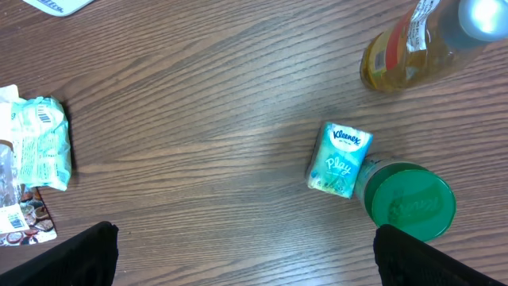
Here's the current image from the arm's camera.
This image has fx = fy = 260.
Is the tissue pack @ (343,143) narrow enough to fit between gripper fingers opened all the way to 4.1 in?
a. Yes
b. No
a.

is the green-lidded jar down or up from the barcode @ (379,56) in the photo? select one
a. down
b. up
a.

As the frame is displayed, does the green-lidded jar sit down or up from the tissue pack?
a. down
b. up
a.

